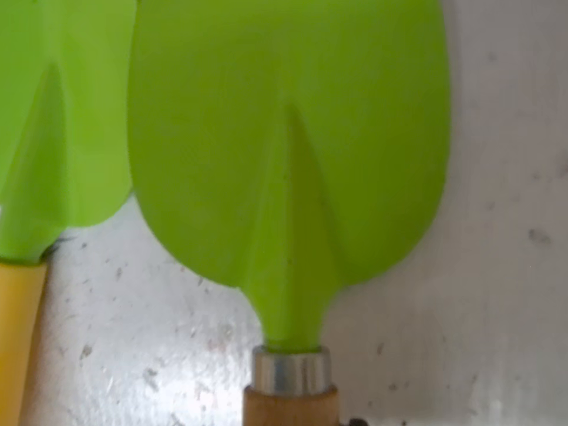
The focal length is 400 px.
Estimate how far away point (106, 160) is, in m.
0.106
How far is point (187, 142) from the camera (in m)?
0.089
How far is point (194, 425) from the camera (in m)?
0.120
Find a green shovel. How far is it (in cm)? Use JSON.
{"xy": [291, 95], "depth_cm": 8.8}
